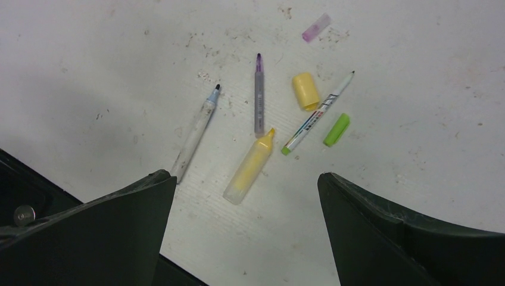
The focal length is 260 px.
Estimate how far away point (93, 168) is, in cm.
34.2
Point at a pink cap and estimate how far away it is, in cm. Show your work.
Location: (315, 27)
Opposite edges: (304, 40), (329, 16)
Apparent size = √((329 - 304)² + (40 - 16)²) = 35 px
Actual size ≈ 4.1 cm
Distance from the camera = focal length · actual size / apparent size = 260 · 4.1 / 35 = 30.5 cm
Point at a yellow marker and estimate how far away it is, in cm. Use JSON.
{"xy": [250, 167], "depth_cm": 31.2}
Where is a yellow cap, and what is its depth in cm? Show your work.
Location: (305, 90)
Opposite edges: (299, 74), (313, 110)
Apparent size = √((313 - 299)² + (110 - 74)²) = 39 px
Actual size ≈ 4.7 cm
Distance from the camera = focal length · actual size / apparent size = 260 · 4.7 / 39 = 31.3 cm
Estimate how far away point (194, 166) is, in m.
0.331
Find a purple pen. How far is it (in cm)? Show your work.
Location: (259, 103)
Opposite edges: (259, 53), (259, 137)
Apparent size = 137 - 53 = 84 px
Actual size ≈ 10.5 cm
Distance from the camera = focal length · actual size / apparent size = 260 · 10.5 / 84 = 32.5 cm
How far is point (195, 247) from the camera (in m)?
0.326
